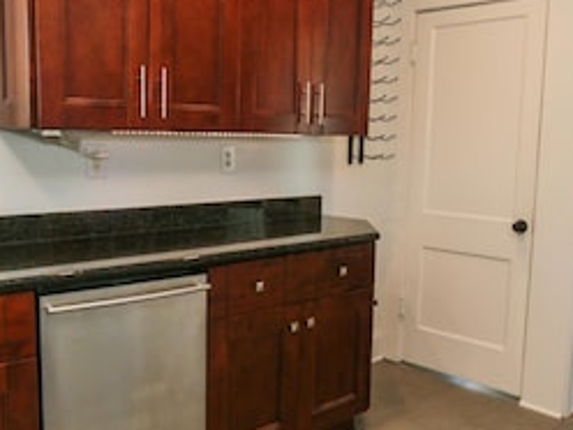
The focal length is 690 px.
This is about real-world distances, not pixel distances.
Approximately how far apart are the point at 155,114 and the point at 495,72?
1.95 m

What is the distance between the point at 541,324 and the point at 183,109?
83.8 inches

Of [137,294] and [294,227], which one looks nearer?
[137,294]

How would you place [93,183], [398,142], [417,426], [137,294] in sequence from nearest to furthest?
1. [137,294]
2. [93,183]
3. [417,426]
4. [398,142]

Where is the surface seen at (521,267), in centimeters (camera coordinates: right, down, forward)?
(119, 27, 359)

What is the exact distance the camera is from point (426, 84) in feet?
12.8

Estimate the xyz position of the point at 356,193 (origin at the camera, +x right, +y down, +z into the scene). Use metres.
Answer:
(0.38, -0.12, 3.88)

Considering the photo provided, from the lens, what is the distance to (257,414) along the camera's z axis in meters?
2.65

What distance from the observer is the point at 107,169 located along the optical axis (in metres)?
2.76

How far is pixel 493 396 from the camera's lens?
3.69 meters

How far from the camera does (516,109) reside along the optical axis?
11.7 feet

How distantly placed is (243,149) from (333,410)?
1257 mm

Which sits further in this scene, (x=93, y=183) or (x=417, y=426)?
(x=417, y=426)

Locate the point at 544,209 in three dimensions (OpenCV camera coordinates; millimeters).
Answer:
(1259, -22, 3475)

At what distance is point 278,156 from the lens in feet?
11.3

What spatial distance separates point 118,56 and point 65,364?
41.1 inches

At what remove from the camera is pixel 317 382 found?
2.89 meters

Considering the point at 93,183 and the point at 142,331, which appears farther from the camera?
the point at 93,183

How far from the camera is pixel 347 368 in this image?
3.02 m

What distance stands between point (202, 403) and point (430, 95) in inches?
88.7

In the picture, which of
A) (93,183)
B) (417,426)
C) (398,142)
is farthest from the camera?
(398,142)

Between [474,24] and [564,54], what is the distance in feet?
1.72

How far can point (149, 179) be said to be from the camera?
2913 mm
